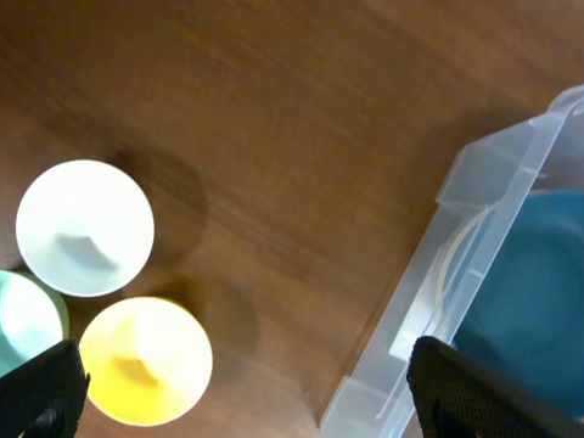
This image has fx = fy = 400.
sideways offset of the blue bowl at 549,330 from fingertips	Right 30.2 centimetres.
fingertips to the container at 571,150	37.6 centimetres.
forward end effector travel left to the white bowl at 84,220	28.0 centimetres.
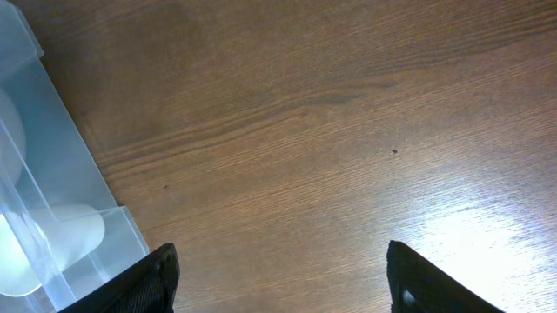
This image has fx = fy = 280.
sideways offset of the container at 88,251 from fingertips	Left 21.3 centimetres.
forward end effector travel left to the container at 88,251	16.9 centimetres.
